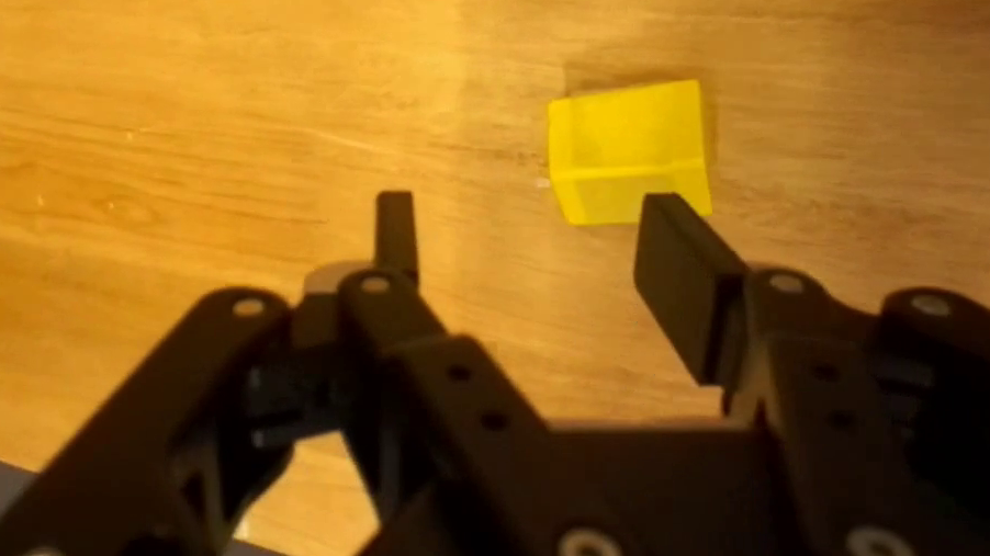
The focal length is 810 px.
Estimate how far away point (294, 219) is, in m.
0.306
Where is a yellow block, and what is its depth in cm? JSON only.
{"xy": [629, 134], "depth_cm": 22.5}
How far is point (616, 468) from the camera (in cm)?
8.7
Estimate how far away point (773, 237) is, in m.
0.244
